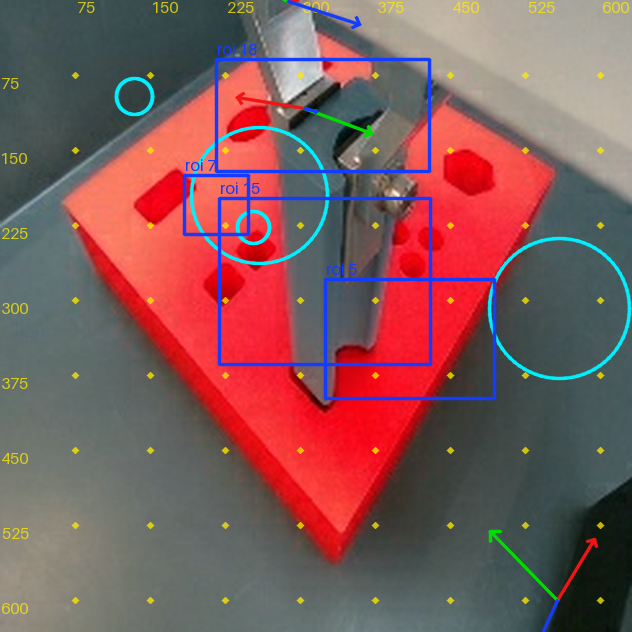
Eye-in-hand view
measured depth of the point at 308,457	17.8 cm
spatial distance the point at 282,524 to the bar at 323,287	11.7 cm
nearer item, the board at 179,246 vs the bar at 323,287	the bar
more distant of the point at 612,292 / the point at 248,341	the point at 612,292
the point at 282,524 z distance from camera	21.1 cm
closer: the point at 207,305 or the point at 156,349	the point at 207,305
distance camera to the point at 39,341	26.0 cm
